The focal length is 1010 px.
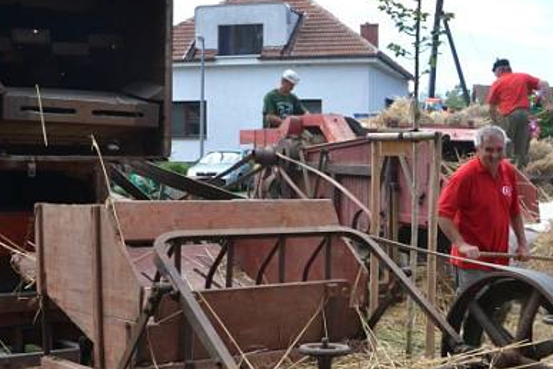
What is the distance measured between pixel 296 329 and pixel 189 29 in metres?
34.8

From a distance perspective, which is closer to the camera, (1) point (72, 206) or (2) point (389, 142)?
(1) point (72, 206)

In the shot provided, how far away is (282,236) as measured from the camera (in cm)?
401

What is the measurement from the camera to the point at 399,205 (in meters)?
10.2

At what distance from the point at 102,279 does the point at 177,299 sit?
538 mm

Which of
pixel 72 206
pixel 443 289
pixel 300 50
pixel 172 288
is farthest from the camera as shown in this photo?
pixel 300 50

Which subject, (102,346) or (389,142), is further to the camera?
(389,142)

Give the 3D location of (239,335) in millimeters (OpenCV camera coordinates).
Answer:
(-151, 611, 4074)

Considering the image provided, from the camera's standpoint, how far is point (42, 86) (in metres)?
6.58

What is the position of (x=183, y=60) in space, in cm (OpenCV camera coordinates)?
(-323, -429, 3568)

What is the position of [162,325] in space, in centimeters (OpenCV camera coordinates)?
(-44, 54, 386)

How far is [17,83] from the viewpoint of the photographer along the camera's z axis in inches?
260

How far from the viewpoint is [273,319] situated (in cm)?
416

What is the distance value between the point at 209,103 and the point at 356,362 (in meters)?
31.4

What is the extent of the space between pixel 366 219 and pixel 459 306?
18.5ft

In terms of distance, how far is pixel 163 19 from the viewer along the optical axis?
20.1ft

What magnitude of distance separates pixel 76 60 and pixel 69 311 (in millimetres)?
2843

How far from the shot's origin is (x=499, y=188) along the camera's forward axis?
6.12m

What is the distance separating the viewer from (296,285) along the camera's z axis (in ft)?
13.8

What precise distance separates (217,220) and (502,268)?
3.90ft

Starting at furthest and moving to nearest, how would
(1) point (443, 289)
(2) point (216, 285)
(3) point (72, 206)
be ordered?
(1) point (443, 289) > (2) point (216, 285) > (3) point (72, 206)

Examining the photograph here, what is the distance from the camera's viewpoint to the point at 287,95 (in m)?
12.8

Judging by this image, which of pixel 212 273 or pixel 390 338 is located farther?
pixel 390 338
